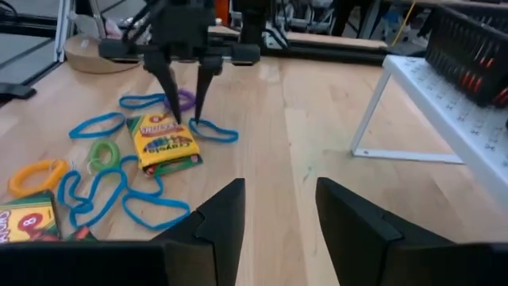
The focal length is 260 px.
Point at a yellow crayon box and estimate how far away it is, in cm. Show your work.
Pixel: (167, 148)
Edge pixels: (136, 149), (190, 133)
Span in the image = sqrt((190 - 136)**2 + (149 - 133)**2) = 56 px
Physical span ~ 6.7 cm
Depth = focal length * physical span / span in the image = 260 * 6.7 / 56 = 31.1 cm
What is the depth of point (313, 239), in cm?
25.7
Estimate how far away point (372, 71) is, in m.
0.579
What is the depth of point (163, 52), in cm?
29.5
